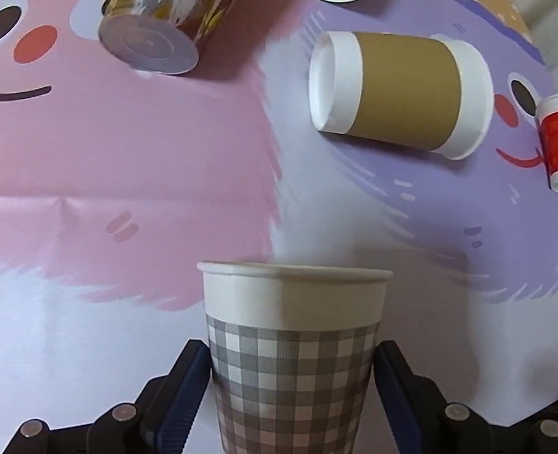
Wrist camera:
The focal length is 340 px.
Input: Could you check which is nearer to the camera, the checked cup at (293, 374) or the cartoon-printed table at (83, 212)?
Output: the checked cup
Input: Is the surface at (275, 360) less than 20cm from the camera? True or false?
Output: true
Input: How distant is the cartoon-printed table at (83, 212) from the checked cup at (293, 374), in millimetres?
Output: 127mm
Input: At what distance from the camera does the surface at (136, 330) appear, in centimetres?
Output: 14.4cm
